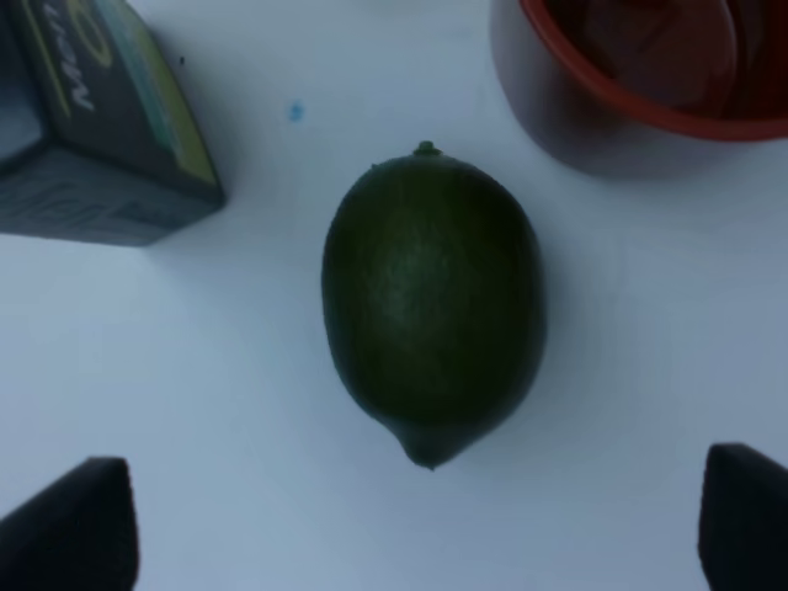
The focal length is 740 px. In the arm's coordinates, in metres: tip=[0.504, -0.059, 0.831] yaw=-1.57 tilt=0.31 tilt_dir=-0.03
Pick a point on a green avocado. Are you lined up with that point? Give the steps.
Green avocado: pixel (431, 303)
Spot straight below the gripper: (410, 408)
Error right in the image: about 0.006 m
Error up in the image: about 0.026 m
Image right, in the arm's axes = (cos(yaw), sin(yaw)) = (cos(-1.57), sin(-1.57)) = (0.001, -1.000)
Image up, in the arm's axes = (-sin(yaw), cos(yaw)) = (1.000, 0.001)
Move = error right * image right + error up * image up = 0.006 * (0.001, -1.000) + 0.026 * (1.000, 0.001) = (0.026, -0.006) m
New position = tip + move = (0.504, -0.059) + (0.026, -0.006) = (0.530, -0.065) m
Distance to move = sqrt(0.026^2 + (-0.006)^2) = 0.027 m
Lined up (within 0.02 m)? 0.027 >= 0.02, so no
